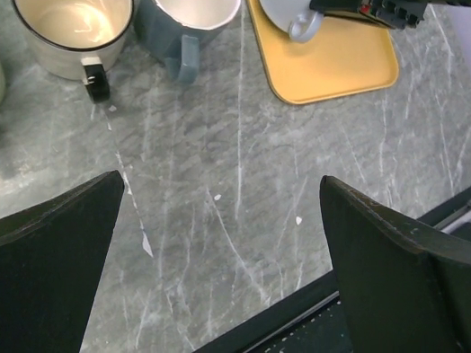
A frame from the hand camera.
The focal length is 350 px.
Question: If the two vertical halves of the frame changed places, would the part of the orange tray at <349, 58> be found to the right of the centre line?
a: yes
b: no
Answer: b

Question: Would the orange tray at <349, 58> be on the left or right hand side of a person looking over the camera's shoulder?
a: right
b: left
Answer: a

